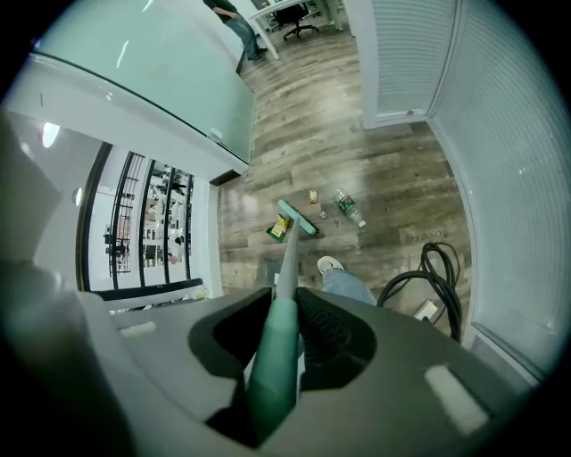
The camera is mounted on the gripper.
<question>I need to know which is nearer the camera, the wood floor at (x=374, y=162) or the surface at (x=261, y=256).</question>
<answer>The wood floor at (x=374, y=162)</answer>
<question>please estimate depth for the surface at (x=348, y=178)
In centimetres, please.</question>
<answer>69.0 centimetres</answer>
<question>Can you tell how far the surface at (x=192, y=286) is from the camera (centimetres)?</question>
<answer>88.9 centimetres</answer>
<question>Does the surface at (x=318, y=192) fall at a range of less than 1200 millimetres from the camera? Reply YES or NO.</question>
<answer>YES</answer>
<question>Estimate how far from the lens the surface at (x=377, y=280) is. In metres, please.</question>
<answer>0.567 metres</answer>
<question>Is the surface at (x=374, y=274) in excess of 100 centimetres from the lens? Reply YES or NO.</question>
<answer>NO</answer>
